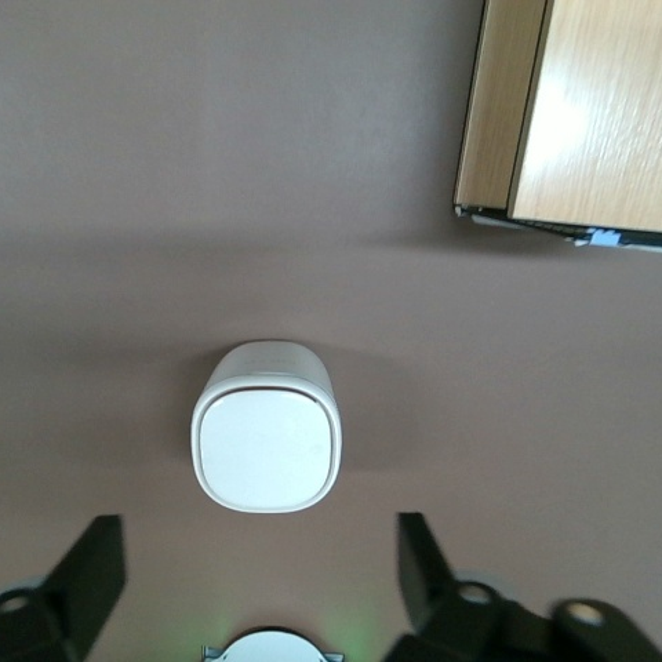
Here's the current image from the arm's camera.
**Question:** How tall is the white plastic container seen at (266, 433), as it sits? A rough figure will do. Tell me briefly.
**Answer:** I'd say 135 mm.

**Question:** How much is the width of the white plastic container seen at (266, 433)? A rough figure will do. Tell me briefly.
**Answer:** It's about 130 mm across.

